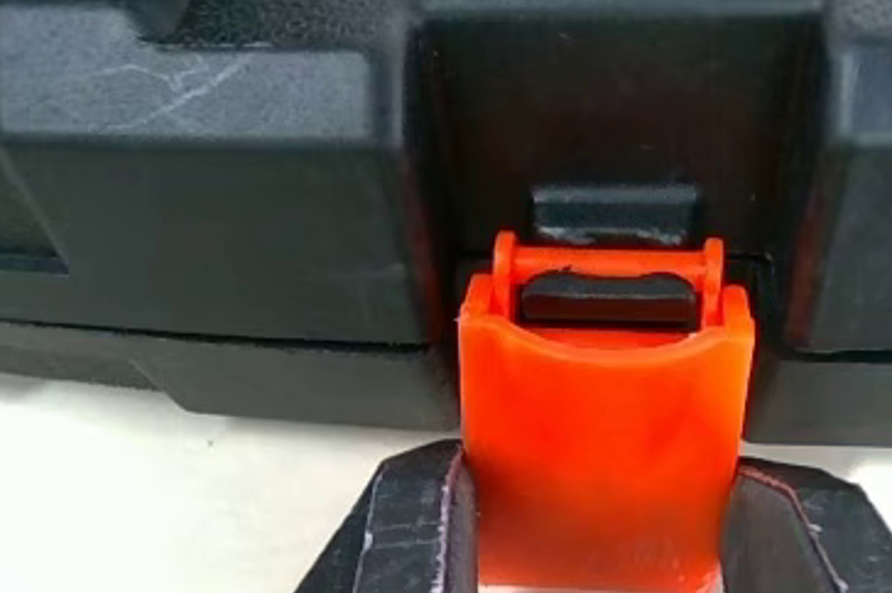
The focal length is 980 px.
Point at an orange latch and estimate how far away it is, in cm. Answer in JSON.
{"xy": [601, 442], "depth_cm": 9.2}
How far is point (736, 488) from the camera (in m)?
0.10
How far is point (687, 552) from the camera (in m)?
0.10
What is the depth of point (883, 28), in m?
0.07
